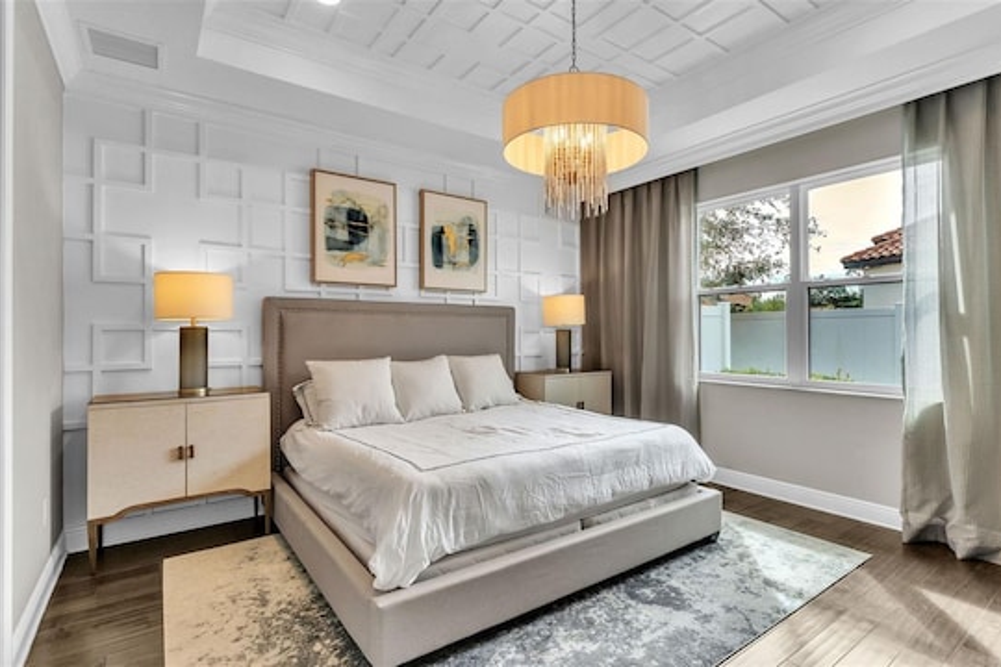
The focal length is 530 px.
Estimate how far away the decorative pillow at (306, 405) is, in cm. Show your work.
Endpoints: (305, 380), (313, 426)
Real size ≈ 28.8 cm
Size in the image = √((313 − 305)² + (426 − 380)²) = 47 px
Depth = focal length × real size / size in the image = 530 × 28.8 / 47 = 324.8 cm
